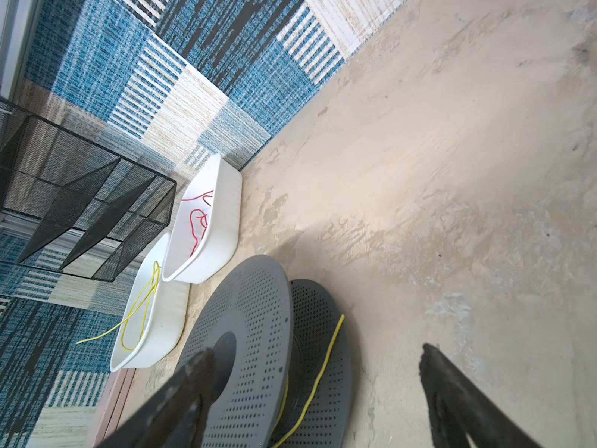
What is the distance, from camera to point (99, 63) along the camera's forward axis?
1.528ft

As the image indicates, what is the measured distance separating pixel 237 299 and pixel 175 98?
43.1cm

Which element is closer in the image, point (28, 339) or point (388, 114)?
point (388, 114)

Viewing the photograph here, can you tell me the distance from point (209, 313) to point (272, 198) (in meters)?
0.20

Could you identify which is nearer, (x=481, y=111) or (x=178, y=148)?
(x=481, y=111)

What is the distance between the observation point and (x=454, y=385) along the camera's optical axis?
0.232ft

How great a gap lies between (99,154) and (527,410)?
2.549 ft

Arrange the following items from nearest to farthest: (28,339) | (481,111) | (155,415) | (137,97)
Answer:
(155,415) → (481,111) → (137,97) → (28,339)

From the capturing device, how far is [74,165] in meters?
0.62

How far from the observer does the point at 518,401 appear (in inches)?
5.45

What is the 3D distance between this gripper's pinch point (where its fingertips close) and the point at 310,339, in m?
0.17

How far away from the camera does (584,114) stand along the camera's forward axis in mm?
164

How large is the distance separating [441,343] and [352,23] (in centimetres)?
47.7

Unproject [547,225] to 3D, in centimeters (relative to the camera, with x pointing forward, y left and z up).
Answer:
(15.7, -16.9, -0.1)

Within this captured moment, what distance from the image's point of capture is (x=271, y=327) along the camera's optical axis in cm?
21.0

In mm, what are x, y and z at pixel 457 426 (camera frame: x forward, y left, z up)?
(73, -48, -57)

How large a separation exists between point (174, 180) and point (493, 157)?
2.046ft

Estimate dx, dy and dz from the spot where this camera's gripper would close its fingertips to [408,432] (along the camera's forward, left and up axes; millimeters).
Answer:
(78, -71, -88)

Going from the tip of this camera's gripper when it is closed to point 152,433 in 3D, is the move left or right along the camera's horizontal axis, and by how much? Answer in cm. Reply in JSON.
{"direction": "left", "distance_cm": 4.1}

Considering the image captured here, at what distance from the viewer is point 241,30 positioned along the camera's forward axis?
1.424 feet

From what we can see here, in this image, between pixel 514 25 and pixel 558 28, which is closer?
pixel 558 28

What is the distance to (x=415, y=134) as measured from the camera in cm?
26.7

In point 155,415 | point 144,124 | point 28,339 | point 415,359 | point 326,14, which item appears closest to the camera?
point 155,415

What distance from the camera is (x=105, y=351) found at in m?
0.74

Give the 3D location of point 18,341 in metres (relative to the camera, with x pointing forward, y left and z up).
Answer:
(0.641, 0.646, -0.255)

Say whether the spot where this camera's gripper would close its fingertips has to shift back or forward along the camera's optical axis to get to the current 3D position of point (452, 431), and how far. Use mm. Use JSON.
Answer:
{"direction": "back", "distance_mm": 19}

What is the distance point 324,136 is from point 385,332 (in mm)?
289
